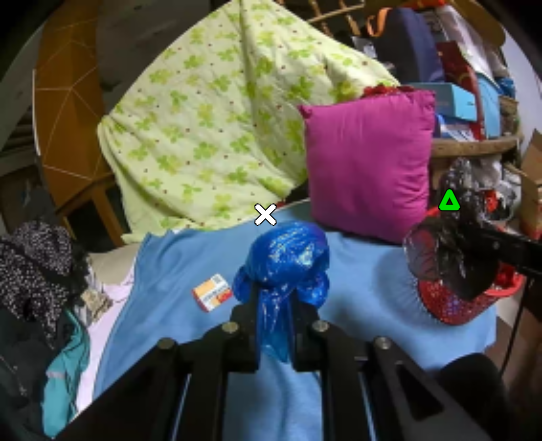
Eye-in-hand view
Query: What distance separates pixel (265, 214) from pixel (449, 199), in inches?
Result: 30.6
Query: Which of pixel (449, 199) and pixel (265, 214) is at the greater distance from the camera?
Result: pixel (265, 214)
